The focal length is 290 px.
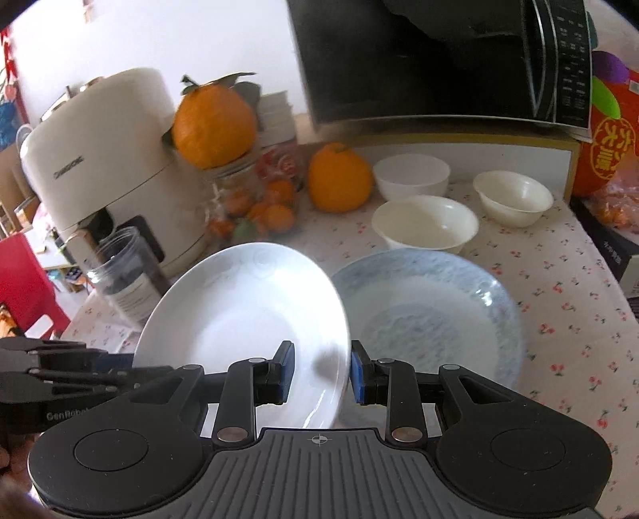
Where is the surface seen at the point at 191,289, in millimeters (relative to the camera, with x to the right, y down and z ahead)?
(-90, 10, 194)

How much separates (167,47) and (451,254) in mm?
625

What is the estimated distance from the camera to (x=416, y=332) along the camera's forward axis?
23.6cm

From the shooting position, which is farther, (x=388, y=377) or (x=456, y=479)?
(x=388, y=377)

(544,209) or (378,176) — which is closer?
(544,209)

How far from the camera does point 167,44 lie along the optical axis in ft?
1.312

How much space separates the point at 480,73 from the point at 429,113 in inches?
4.03

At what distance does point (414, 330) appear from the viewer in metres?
0.238

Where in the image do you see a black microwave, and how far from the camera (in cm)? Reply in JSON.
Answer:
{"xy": [439, 60], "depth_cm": 30.3}

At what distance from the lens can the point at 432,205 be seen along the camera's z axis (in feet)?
1.115

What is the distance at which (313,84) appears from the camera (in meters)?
0.354

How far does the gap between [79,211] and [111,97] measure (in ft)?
0.484

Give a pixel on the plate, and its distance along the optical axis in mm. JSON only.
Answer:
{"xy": [243, 315], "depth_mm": 183}

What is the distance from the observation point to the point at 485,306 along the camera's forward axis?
232mm

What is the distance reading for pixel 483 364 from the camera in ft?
0.651

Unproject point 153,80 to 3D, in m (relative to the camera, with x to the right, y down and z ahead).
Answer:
(-0.232, -0.272, 0.300)

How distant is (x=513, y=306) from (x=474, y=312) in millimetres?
39

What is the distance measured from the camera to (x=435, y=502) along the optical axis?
0.119 feet

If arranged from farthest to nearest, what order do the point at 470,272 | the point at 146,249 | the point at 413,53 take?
the point at 413,53 > the point at 146,249 > the point at 470,272

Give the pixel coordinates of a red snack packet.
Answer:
[611,131]
